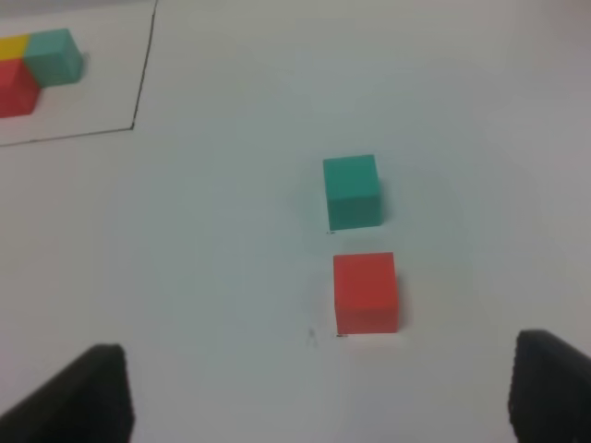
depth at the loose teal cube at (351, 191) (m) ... 0.394
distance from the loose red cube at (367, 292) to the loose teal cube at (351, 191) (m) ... 0.083
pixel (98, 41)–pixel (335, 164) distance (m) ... 0.358
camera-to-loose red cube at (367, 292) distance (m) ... 0.342
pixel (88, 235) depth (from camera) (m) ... 0.446
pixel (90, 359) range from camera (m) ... 0.108
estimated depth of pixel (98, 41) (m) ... 0.619
